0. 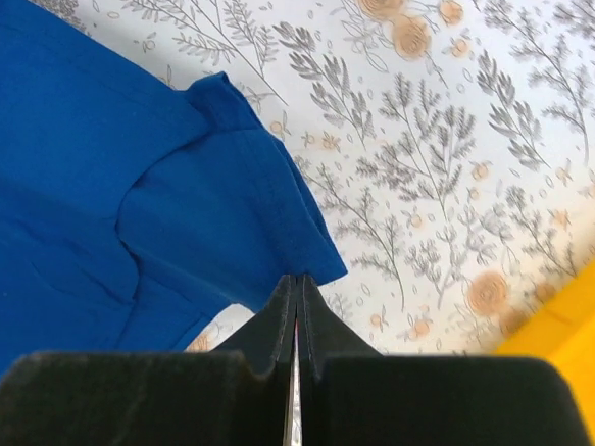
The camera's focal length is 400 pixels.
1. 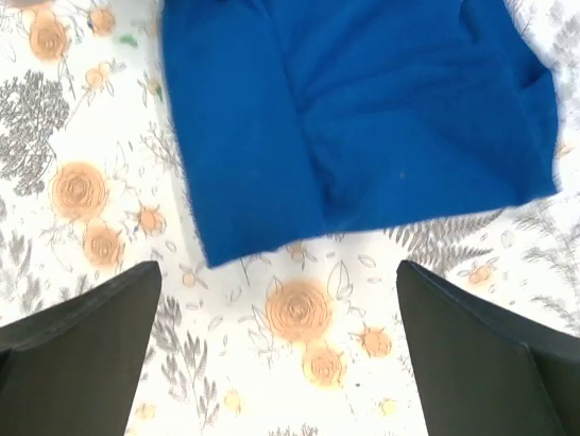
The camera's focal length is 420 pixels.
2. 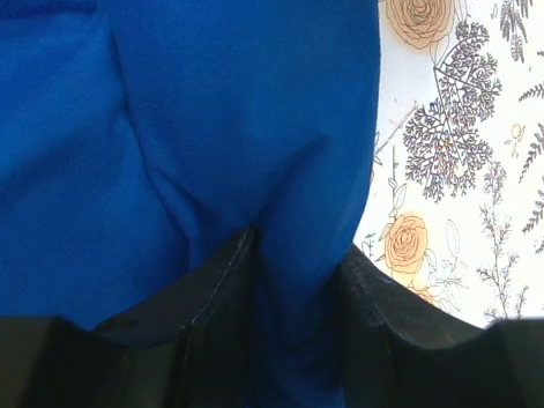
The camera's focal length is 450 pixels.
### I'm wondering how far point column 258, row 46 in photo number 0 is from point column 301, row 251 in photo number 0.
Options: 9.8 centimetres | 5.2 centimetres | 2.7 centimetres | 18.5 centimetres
18.5 centimetres

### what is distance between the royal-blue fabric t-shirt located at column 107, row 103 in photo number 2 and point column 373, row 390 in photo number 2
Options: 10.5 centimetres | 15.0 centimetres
10.5 centimetres

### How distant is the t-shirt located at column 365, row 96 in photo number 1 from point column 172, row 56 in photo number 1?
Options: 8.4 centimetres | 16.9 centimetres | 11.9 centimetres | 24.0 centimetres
11.9 centimetres

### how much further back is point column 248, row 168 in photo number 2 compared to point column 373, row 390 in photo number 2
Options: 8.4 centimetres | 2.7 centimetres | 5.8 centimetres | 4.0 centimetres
5.8 centimetres

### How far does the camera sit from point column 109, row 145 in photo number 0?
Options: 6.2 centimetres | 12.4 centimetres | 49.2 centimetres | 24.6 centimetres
24.6 centimetres

